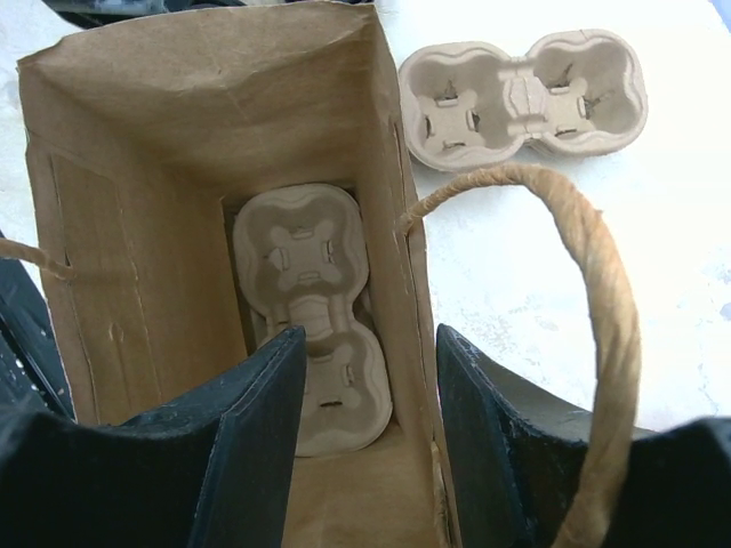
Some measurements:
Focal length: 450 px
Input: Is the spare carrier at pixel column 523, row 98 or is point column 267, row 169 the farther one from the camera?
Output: spare carrier at pixel column 523, row 98
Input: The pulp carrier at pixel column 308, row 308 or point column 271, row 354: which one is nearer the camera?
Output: point column 271, row 354
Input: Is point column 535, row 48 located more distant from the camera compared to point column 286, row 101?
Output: Yes.
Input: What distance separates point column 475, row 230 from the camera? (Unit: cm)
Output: 42.2
